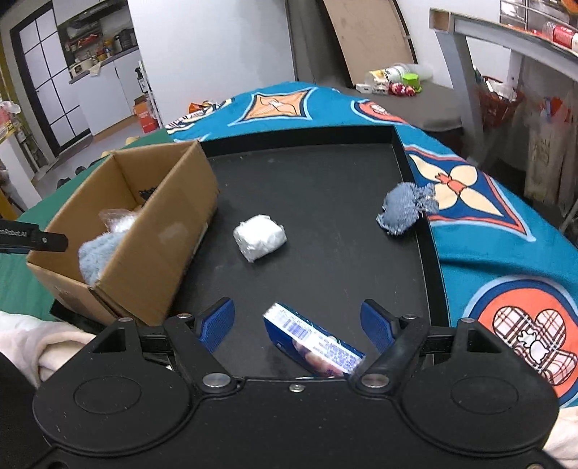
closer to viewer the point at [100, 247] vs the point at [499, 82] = point at [100, 247]
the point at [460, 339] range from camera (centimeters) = 7.2
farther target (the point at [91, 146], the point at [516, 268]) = point at [91, 146]
